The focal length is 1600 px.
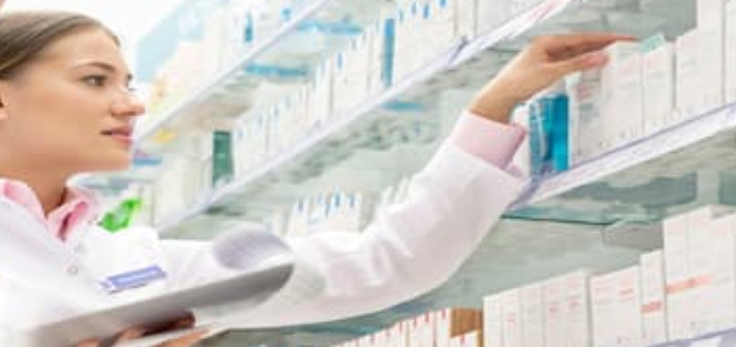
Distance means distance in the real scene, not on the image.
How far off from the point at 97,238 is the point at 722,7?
1.08 metres

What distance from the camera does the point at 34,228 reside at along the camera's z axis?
236 cm

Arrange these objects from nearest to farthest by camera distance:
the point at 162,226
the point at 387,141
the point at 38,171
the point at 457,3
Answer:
1. the point at 38,171
2. the point at 457,3
3. the point at 387,141
4. the point at 162,226

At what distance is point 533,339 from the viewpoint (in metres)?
2.90

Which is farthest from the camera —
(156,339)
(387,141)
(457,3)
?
(387,141)

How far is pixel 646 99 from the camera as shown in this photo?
265 cm

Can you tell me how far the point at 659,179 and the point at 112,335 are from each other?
57.4 inches

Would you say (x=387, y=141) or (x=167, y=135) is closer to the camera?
(x=387, y=141)

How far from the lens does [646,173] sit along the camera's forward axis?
9.03ft

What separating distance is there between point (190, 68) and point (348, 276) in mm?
2926

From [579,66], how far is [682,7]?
0.32 m

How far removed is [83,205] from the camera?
2541mm

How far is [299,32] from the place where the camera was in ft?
14.8

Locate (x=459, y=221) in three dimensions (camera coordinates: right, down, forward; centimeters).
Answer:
(15, 8, 272)

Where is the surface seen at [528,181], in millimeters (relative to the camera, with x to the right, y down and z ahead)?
(289, 15, 2898)

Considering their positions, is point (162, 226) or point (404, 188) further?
point (162, 226)

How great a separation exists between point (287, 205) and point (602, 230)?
1.87 metres

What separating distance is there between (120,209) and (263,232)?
428cm

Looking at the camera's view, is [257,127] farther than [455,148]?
Yes

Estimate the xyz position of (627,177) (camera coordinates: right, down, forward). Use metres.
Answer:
(0.45, 0.01, 2.81)

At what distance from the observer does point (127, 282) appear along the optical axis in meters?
2.52

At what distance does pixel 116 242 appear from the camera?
8.86 feet

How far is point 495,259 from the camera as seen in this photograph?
3558mm
